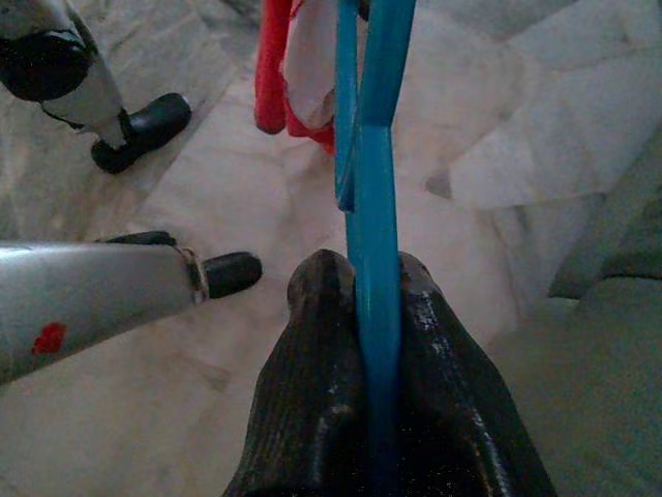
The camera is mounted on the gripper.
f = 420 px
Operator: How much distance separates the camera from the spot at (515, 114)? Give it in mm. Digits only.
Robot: 713
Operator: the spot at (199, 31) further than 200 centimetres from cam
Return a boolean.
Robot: false
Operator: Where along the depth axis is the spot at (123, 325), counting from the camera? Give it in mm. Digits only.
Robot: 271
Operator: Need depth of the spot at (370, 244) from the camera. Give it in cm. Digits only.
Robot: 7.1
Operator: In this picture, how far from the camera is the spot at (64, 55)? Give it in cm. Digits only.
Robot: 36.6
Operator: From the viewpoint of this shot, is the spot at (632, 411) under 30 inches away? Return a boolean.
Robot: true
